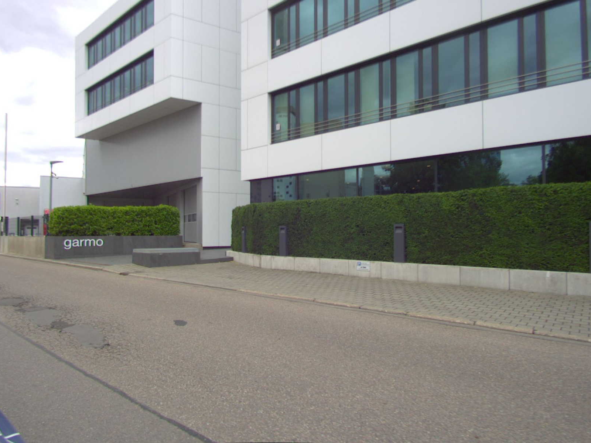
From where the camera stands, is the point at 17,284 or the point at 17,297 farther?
the point at 17,284

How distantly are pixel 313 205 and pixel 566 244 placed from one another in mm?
6357

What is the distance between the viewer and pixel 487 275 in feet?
28.1

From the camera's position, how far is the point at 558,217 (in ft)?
25.7

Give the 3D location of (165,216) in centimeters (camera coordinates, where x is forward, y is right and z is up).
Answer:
(1975, -710, 24)

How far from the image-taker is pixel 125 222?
18803 millimetres

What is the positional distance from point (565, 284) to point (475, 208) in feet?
7.35

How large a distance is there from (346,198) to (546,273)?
5.12 metres

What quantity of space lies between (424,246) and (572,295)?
9.90 feet

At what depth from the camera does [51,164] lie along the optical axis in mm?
18072

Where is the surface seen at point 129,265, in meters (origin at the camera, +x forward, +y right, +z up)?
(13.78, -6.36, -1.65)

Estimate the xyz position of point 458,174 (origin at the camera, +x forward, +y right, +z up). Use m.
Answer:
(36.82, 15.86, 4.45)

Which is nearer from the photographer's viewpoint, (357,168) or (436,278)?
(436,278)

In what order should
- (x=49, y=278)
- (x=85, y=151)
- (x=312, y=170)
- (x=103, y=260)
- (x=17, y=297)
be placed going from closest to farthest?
(x=17, y=297), (x=49, y=278), (x=312, y=170), (x=103, y=260), (x=85, y=151)

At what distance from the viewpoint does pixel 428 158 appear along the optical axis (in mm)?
11729

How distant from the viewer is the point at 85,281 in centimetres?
1045

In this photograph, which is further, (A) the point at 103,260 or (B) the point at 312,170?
(A) the point at 103,260

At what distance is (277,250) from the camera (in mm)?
12558

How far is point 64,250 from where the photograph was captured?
1718 centimetres

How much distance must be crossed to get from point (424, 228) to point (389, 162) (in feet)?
12.0

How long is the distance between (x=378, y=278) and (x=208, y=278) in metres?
4.85

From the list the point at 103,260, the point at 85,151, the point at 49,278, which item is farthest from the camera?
the point at 85,151

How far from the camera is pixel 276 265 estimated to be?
1234cm
